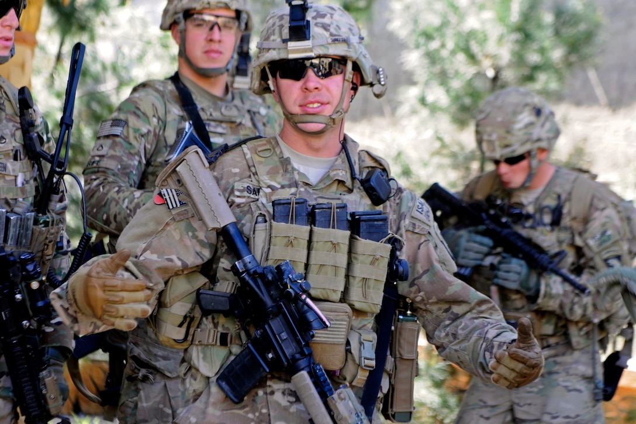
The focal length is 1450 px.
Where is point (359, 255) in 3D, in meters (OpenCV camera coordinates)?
(0.16, 0.16, 5.49)

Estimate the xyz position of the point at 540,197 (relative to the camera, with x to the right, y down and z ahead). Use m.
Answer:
(1.37, -0.09, 8.94)

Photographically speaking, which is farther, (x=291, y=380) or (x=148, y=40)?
(x=148, y=40)

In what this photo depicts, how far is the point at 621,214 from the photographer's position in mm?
8703

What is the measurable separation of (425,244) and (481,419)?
292 centimetres

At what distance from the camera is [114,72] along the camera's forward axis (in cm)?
1320

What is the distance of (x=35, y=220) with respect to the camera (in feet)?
21.8

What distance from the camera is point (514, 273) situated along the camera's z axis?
8.55 metres

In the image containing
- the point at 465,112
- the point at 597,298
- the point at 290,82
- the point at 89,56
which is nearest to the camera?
the point at 290,82

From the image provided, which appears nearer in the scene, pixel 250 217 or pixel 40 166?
pixel 250 217

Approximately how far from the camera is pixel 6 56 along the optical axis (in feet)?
22.0

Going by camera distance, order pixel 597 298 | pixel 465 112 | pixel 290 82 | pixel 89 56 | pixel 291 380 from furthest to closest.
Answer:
1. pixel 465 112
2. pixel 89 56
3. pixel 597 298
4. pixel 290 82
5. pixel 291 380

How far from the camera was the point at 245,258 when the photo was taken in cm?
512

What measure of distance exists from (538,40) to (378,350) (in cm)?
1008

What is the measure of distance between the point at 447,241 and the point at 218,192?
3.94 m

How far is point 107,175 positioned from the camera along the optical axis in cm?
777

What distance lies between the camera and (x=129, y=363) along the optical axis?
7738mm

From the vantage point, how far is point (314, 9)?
630 centimetres

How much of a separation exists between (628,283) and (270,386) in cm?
287

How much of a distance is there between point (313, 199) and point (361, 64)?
0.82 m

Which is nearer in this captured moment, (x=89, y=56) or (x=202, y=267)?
(x=202, y=267)

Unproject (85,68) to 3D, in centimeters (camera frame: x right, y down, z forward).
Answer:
(-204, -126, 1271)

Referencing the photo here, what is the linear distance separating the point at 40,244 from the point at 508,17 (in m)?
9.40
